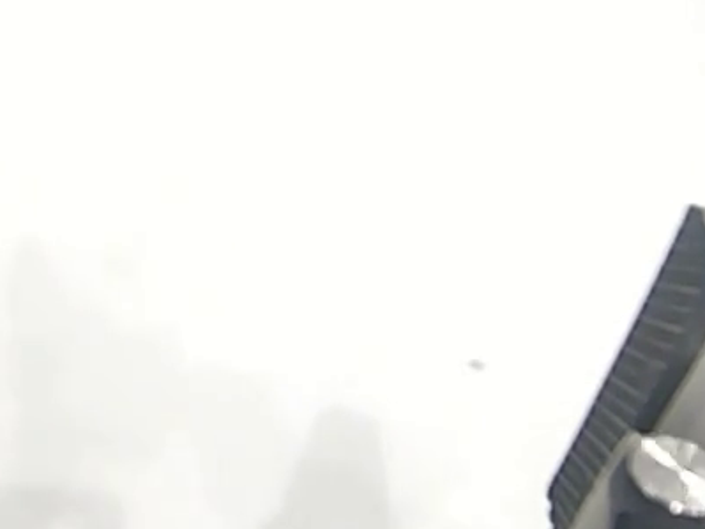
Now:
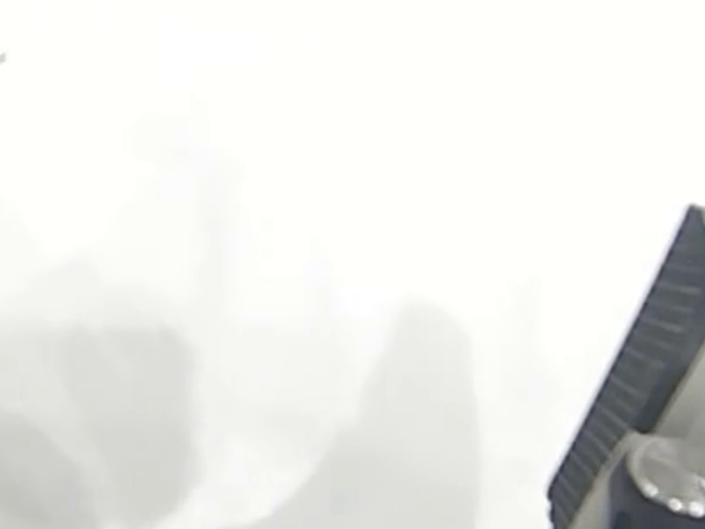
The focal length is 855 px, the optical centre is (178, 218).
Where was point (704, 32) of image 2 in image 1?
[500, 75]
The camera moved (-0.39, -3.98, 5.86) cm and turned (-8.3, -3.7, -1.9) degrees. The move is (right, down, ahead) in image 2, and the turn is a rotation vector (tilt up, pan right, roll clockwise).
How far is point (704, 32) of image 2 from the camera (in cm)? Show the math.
In image 1: (500, 75)
Lens distortion: small
With the camera's turn undone = (500, 75) rotated by (8.3, 3.7, 1.9) degrees = (585, -50)
Shift in x = 585 - 704 = -119 px
Pixels from centre = 585 - 178 = 407 px
Depth = (focal length * move right - pixels from centre * move ahead) / shift = (855 * (-0.39) - 407 * 5.86) / (-119) = (-333.45 - 2385.02) / (-119) = -2718.47 / (-119) = 22.8 cm
